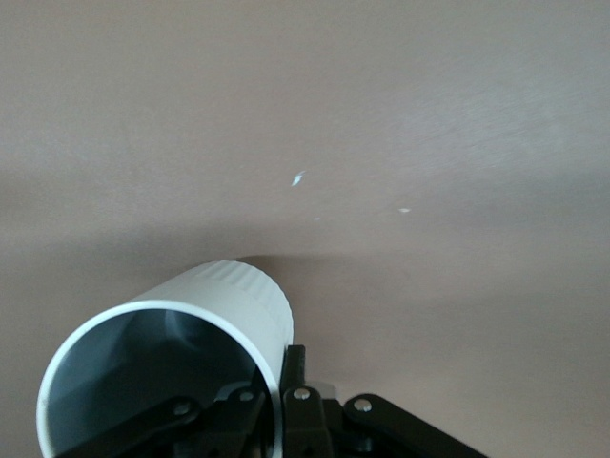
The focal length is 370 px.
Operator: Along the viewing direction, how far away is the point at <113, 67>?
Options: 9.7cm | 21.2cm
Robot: 21.2cm
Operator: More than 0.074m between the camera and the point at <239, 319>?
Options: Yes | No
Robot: Yes
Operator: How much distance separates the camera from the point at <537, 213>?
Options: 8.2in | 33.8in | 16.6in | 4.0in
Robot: 8.2in
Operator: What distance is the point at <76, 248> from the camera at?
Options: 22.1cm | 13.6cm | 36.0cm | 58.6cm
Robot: 22.1cm
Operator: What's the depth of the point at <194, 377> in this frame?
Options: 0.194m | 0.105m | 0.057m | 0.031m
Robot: 0.194m
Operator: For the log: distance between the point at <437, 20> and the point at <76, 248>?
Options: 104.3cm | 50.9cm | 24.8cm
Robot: 24.8cm
